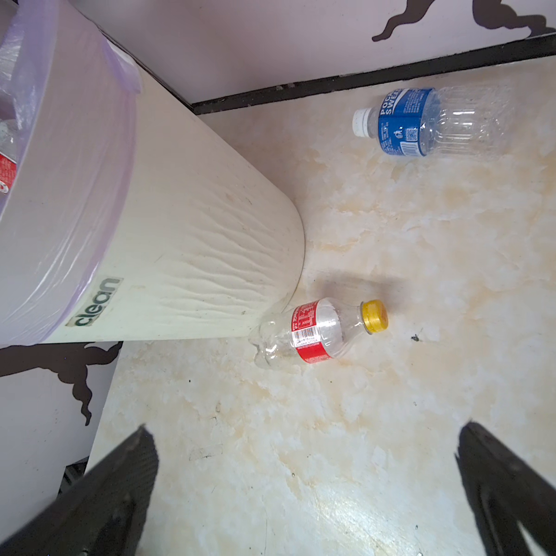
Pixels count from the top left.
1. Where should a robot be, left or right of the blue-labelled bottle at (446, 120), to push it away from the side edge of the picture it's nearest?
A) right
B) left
A
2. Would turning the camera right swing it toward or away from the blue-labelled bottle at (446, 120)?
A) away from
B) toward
B
